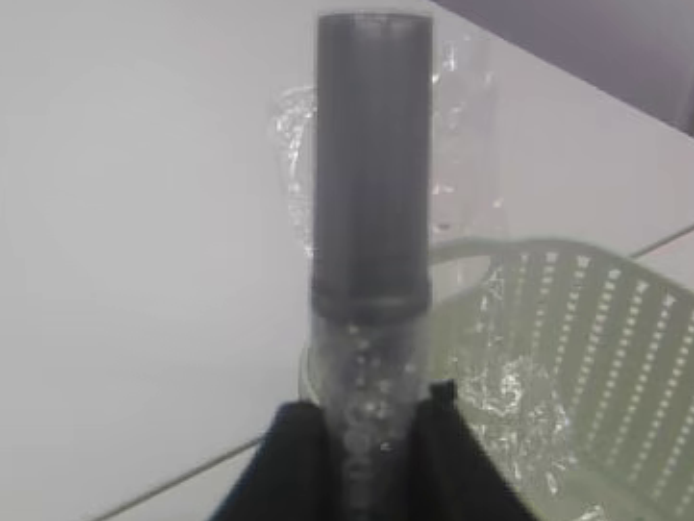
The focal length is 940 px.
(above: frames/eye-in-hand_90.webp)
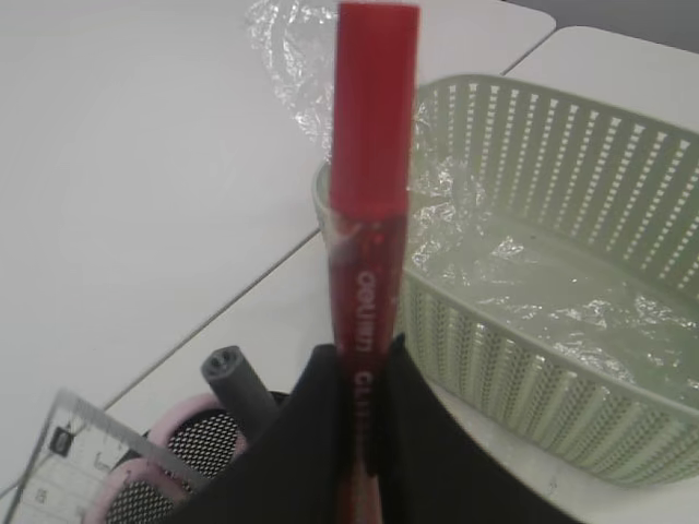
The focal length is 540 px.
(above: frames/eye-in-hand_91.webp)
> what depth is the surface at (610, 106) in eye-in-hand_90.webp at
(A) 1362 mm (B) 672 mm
(B) 672 mm
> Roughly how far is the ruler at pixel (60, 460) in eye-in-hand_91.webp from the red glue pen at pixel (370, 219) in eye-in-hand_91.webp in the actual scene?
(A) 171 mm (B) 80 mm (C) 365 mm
(B) 80 mm
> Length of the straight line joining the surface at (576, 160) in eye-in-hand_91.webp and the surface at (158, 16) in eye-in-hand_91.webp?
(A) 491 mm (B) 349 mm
(A) 491 mm
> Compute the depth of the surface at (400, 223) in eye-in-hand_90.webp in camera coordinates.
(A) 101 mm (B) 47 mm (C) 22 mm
(A) 101 mm
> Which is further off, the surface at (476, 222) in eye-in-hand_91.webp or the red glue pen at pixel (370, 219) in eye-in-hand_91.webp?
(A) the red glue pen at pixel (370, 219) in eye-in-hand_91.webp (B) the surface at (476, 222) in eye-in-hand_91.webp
(B) the surface at (476, 222) in eye-in-hand_91.webp
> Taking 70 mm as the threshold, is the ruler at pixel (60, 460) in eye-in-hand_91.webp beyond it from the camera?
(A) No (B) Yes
(B) Yes
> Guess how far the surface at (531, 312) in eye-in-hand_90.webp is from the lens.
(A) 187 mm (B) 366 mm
(B) 366 mm
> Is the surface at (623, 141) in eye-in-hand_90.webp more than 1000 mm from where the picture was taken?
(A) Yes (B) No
(B) No
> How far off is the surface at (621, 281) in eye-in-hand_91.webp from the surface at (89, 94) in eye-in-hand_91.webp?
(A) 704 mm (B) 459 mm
(B) 459 mm
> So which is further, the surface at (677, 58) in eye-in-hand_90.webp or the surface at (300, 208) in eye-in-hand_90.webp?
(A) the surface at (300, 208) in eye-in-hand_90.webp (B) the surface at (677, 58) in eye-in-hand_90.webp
(B) the surface at (677, 58) in eye-in-hand_90.webp
